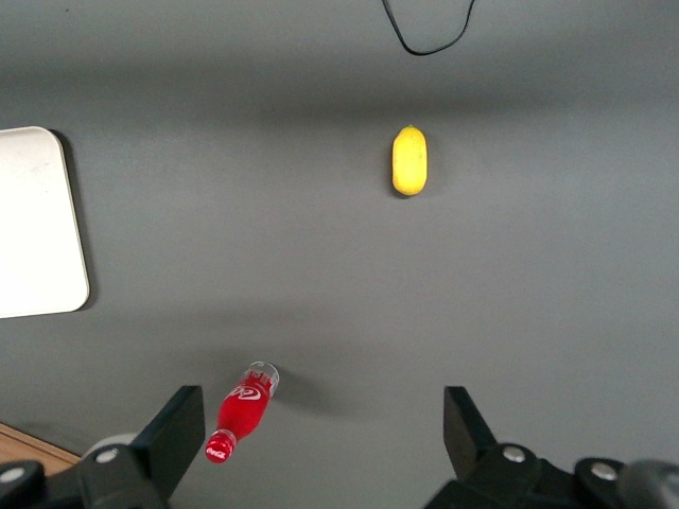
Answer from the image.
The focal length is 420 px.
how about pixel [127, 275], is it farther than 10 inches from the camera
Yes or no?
yes

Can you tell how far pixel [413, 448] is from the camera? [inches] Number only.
24.4

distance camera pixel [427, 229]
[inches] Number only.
22.4

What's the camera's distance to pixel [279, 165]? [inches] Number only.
22.2

